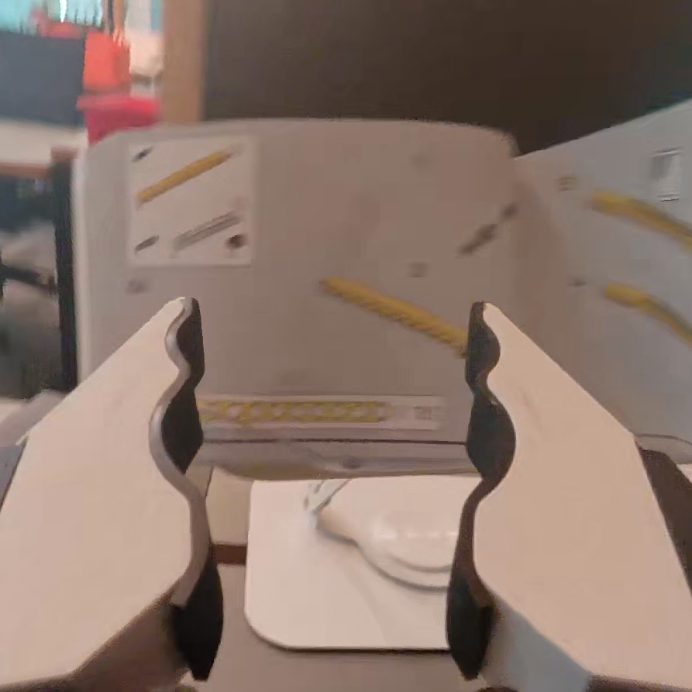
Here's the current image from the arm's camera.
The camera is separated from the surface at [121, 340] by 25.1 cm.
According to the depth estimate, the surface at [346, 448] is 24.3 cm from the camera.
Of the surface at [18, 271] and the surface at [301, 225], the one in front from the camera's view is the surface at [301, 225].
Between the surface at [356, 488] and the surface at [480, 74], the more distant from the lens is the surface at [356, 488].
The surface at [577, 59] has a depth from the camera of 29.4 cm.
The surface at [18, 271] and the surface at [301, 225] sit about 248.5 cm from each other.
